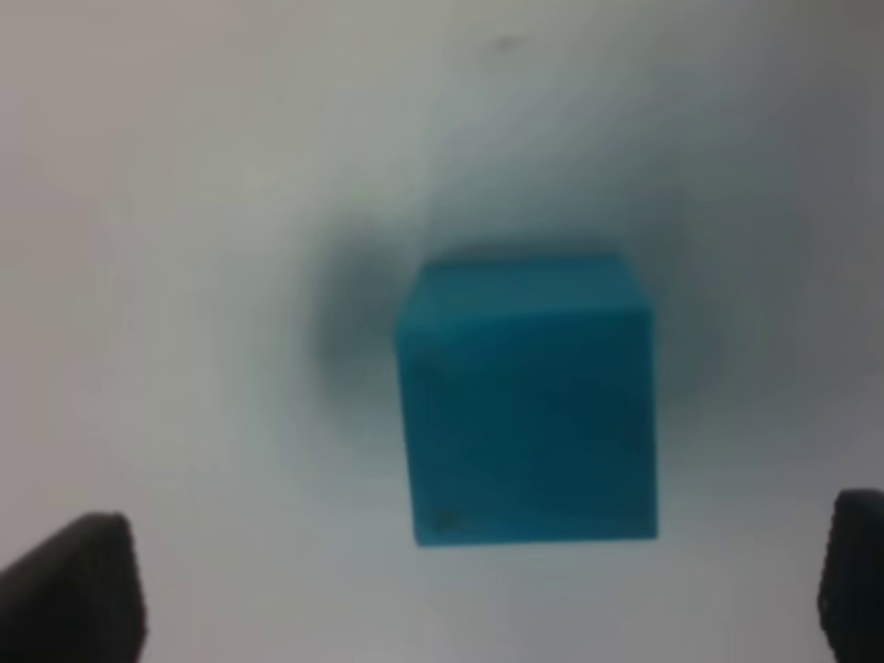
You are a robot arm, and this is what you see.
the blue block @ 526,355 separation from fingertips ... 0.029 metres
